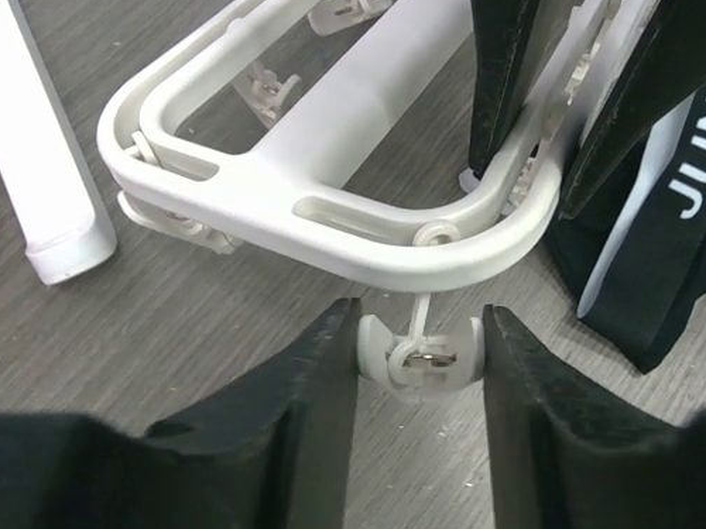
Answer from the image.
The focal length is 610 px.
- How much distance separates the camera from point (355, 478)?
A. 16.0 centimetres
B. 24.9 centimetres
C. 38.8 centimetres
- B
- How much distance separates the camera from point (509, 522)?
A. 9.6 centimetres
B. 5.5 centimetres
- A
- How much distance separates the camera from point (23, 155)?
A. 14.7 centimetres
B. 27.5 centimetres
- B
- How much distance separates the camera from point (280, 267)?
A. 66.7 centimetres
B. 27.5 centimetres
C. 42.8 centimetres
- B
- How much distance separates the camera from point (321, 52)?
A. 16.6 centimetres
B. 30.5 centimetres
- B
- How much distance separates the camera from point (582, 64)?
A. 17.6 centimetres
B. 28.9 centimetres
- A
